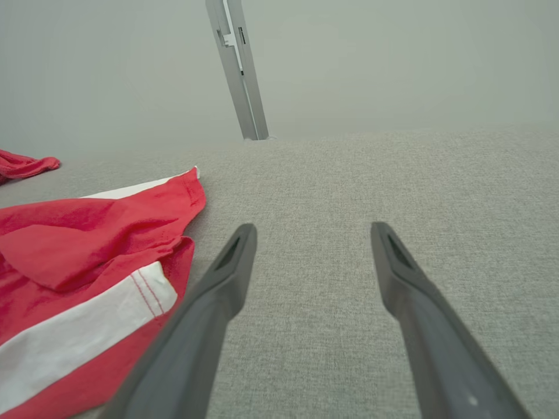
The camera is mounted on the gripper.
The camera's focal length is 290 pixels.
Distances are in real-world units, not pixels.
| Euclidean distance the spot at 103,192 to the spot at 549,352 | 437 millimetres |
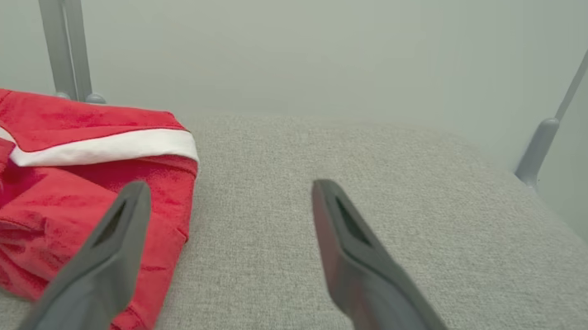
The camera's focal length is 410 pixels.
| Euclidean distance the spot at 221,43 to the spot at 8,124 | 552 millimetres |
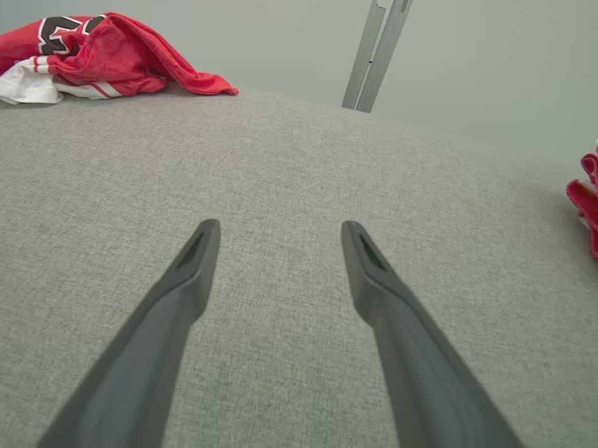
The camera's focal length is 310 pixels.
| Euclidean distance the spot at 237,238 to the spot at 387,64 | 647 millimetres |
